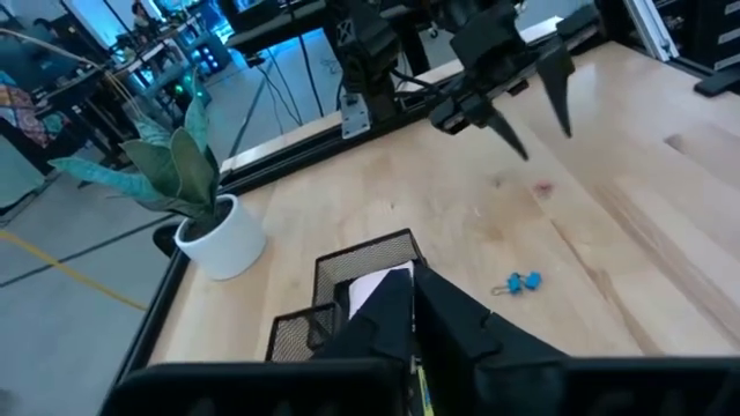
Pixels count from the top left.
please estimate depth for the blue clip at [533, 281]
32.5cm
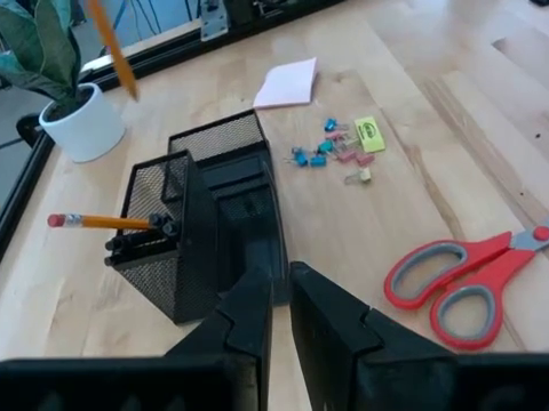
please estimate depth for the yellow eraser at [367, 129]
38.5cm
